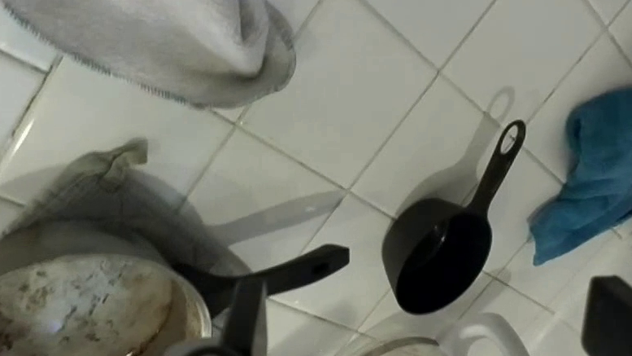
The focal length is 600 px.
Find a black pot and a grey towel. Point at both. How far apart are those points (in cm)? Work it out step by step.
Black pot: at (440, 259), depth ~ 55.2 cm
Grey towel: at (142, 10), depth ~ 33.6 cm
Offset in the image plane ~ 26.1 cm
Depth offset = 55.2 - 33.6 = 21.6 cm
Distance = sqrt(offset in the image plane**2 + depth offset**2) = sqrt(26.1**2 + 21.6**2) = 33.9 cm
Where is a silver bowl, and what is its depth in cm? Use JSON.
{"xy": [62, 327], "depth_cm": 42.7}
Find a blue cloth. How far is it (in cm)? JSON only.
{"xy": [615, 164], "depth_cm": 51.4}
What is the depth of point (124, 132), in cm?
37.8
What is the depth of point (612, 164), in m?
0.514
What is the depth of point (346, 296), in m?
0.541
